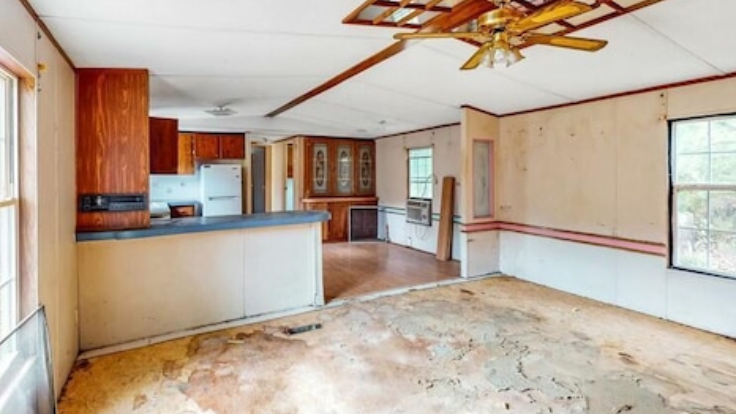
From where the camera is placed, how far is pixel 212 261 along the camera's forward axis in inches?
148

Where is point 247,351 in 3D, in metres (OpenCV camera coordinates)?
(-0.95, 1.13, 3.31)

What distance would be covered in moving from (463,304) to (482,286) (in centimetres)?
80

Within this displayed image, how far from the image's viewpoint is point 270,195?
382 inches

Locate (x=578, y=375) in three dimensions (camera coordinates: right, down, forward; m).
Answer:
(1.49, 1.17, 2.98)

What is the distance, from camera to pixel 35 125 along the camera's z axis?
218 centimetres

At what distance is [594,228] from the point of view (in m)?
4.65

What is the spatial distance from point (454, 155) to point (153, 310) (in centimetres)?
481

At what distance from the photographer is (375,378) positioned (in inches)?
115

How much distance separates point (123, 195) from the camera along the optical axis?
132 inches

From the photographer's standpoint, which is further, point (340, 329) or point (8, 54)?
point (340, 329)

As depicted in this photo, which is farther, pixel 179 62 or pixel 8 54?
pixel 179 62

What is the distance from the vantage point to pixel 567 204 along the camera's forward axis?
4.92 meters

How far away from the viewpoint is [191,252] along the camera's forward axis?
365 centimetres

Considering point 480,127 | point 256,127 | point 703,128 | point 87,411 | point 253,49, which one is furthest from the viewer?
point 256,127

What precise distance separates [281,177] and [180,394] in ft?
22.6

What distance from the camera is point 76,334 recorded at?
10.4ft

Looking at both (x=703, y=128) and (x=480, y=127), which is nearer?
(x=703, y=128)

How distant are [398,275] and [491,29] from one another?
3943 mm

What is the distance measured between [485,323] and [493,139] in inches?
109

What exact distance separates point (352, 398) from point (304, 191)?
577 centimetres

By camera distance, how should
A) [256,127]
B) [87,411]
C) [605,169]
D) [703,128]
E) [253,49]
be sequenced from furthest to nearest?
[256,127]
[605,169]
[703,128]
[253,49]
[87,411]

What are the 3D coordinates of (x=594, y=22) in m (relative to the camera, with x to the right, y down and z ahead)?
(1.54, -1.26, 2.69)
